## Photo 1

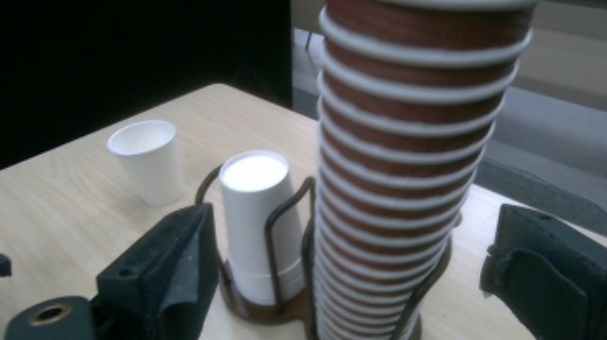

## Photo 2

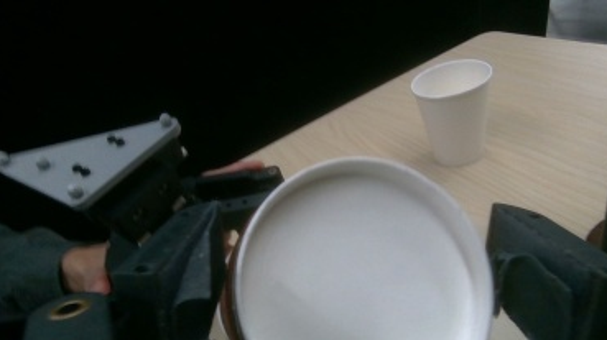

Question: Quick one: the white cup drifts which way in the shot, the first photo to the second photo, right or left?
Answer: right

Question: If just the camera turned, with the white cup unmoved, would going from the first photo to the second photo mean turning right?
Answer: no

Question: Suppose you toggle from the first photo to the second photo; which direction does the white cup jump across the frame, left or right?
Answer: right

